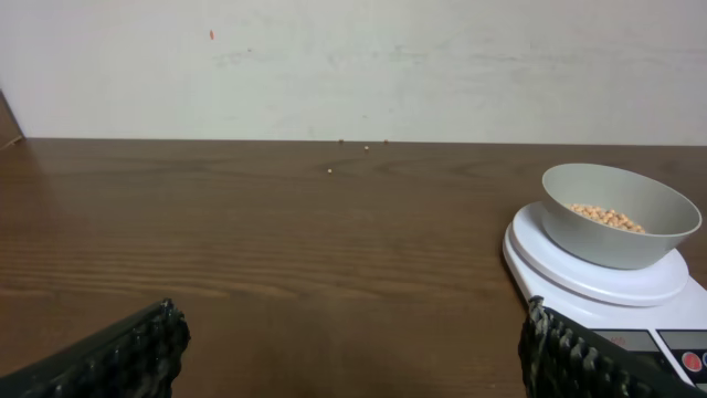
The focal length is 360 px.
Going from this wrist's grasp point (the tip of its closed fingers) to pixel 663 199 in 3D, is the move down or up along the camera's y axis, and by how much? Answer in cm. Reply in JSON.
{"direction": "up", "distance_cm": 3.4}

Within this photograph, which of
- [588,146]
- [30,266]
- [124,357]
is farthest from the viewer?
[588,146]

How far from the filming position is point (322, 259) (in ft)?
1.159

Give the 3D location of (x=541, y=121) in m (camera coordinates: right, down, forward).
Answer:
(0.314, -0.133, 0.604)

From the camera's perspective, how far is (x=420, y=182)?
1.605ft

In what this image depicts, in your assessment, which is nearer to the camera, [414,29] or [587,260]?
[587,260]

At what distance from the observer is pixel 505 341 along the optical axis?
0.279 meters

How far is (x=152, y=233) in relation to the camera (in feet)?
1.255

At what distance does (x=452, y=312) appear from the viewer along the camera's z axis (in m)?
0.302

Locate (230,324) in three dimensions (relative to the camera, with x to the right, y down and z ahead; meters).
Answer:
(-0.101, 0.100, 0.286)

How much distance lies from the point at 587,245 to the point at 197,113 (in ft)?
1.834

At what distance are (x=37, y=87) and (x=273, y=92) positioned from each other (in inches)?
14.45

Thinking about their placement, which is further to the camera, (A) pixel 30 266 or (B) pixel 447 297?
(A) pixel 30 266

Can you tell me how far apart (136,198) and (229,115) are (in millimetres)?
204

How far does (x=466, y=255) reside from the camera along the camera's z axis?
0.363 metres

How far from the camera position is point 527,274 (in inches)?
12.13

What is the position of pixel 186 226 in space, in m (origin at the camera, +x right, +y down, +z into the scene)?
(-0.188, 0.029, 0.395)

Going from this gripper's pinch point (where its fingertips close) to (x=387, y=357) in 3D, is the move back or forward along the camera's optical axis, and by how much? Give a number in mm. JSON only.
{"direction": "forward", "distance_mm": 169}

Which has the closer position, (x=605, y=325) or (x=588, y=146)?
(x=605, y=325)

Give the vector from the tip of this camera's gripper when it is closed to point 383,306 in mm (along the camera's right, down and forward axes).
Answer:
(24, 57, 210)

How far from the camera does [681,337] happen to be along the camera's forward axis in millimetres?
260

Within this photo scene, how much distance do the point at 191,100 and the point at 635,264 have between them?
1.964 ft

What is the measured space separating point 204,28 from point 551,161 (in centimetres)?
55.6

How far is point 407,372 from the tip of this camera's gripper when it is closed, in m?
0.187

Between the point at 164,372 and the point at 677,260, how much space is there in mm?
391

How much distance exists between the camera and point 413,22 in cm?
51.8

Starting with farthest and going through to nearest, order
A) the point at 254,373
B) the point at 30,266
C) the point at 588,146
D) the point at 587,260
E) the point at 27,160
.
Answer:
the point at 588,146, the point at 27,160, the point at 30,266, the point at 587,260, the point at 254,373
